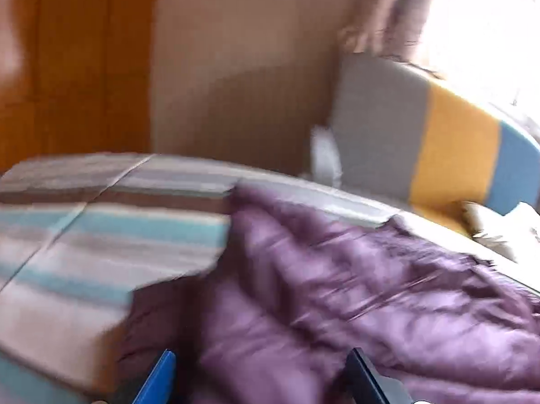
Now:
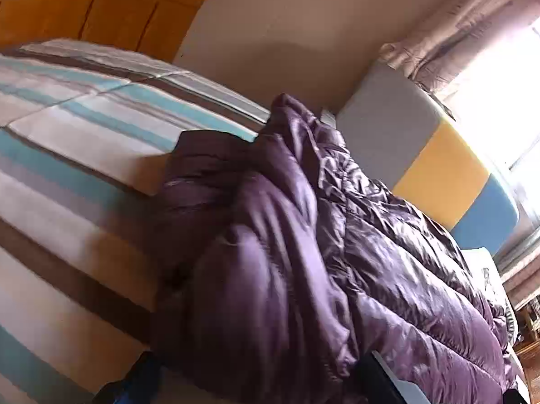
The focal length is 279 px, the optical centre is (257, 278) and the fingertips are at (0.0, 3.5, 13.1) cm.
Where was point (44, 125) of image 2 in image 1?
[6, 315]
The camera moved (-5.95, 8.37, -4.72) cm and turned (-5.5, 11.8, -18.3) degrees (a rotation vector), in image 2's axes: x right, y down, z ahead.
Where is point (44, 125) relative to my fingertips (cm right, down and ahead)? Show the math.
Match in image 1: (6, 315)
Lens distortion: too large to triangulate
Depth ~ 16.8 cm
Right of the camera ~ -19.4 cm
Down from the camera ~ -14.0 cm
Offset = (right, down, depth) - fingertips = (-19.4, -14.0, 16.8) - (0.0, 3.5, 13.1) = (-19.4, -17.5, 3.7) cm
Would closing now pinch that exact spot? no
